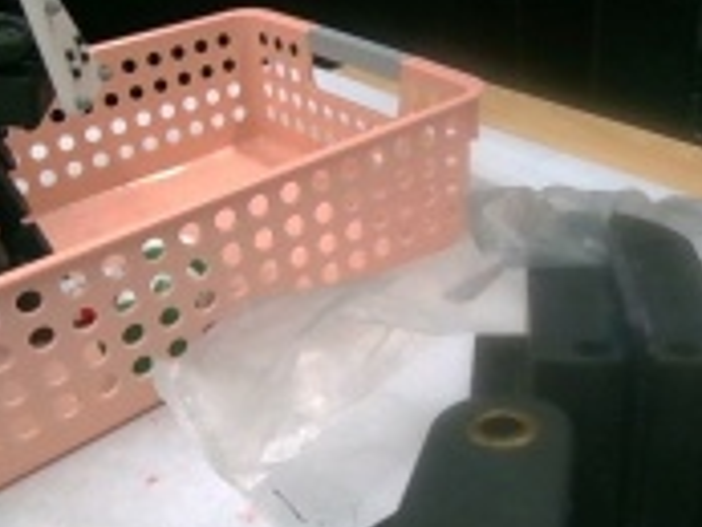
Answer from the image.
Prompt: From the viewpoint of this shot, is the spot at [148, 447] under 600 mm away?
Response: Yes

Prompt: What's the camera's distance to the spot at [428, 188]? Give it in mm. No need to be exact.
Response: It's about 420 mm away.

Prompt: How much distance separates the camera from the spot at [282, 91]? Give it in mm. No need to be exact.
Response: Estimated at 550 mm.

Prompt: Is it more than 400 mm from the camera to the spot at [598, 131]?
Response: Yes

